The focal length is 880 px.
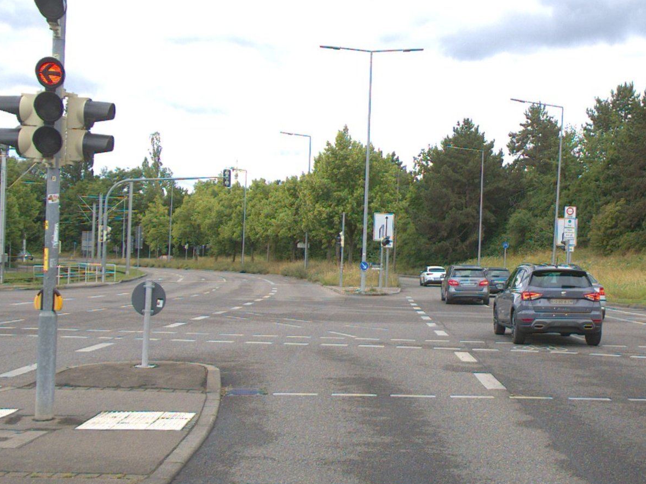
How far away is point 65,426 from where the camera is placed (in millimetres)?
8030

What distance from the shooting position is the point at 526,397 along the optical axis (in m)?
9.91

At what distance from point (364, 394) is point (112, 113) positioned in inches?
162

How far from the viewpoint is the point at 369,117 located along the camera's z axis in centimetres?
4282

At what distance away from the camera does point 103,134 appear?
8.14 meters

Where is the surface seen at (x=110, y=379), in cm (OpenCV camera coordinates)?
(-247, 154, 1062)

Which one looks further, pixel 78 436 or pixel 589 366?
pixel 589 366

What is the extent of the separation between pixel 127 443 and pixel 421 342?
10.4 m

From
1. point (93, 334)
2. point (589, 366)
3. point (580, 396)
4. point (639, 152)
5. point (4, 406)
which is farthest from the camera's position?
point (639, 152)

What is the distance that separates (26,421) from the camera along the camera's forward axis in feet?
26.9

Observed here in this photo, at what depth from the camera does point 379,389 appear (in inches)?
415

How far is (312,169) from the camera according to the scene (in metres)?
72.7

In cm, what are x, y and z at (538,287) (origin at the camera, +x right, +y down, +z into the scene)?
(401, 82, 1619)

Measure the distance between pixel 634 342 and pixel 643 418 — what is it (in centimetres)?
955

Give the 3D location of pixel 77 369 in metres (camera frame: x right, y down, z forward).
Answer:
(-2.99, 1.49, 11.16)

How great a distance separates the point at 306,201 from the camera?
7026 centimetres

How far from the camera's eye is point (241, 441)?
7.52m

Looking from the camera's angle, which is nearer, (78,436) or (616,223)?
(78,436)

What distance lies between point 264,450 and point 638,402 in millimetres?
4626

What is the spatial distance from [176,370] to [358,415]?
3151 mm

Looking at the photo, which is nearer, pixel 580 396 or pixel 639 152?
pixel 580 396

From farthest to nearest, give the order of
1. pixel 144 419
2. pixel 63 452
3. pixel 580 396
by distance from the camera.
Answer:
pixel 580 396, pixel 144 419, pixel 63 452

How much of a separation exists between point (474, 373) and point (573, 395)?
212 cm
